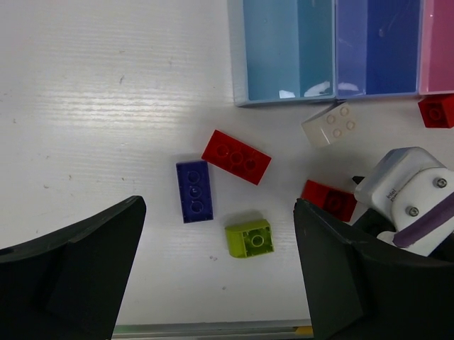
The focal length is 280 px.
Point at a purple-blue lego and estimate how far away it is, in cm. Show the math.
Pixel: (193, 175)
Opposite edges: (191, 161), (198, 221)
Apparent size = √((198 − 191)² + (221 − 161)²) = 60 px
True size ≈ 6.4 cm
Distance from the camera = focal length × true size ÷ apparent size = 280 × 6.4 ÷ 60 = 29.9 cm
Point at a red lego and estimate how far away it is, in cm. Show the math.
Pixel: (225, 152)
Opposite edges: (208, 144), (264, 171)
Apparent size = √((264 − 208)² + (171 − 144)²) = 62 px
True size ≈ 6.2 cm
Distance from the camera = focal length × true size ÷ apparent size = 280 × 6.2 ÷ 62 = 28.0 cm
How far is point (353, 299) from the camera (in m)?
0.075
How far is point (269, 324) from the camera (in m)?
0.340
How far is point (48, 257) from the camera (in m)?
0.073
